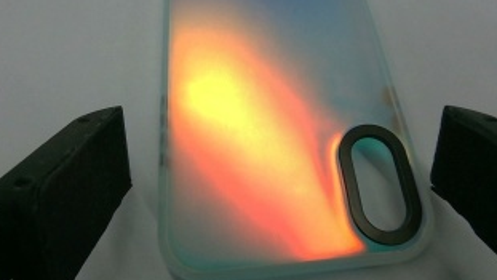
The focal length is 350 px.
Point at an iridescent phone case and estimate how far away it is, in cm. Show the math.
Position in the image: (280, 88)
Edge pixels: (164, 103), (389, 78)
Size in the image = √((389 − 164)² + (103 − 78)²) = 226 px
Actual size ≈ 8.0 cm
Depth = focal length × actual size / size in the image = 350 × 8.0 / 226 = 12.4 cm
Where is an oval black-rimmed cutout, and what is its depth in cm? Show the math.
Position in the image: (395, 237)
Edge pixels: (365, 126), (394, 244)
Size in the image = √((394 − 365)² + (244 − 126)²) = 122 px
Actual size ≈ 3.6 cm
Depth = focal length × actual size / size in the image = 350 × 3.6 / 122 = 10.3 cm
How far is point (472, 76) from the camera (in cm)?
12.2
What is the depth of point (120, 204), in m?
0.106
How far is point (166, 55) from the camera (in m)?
0.129
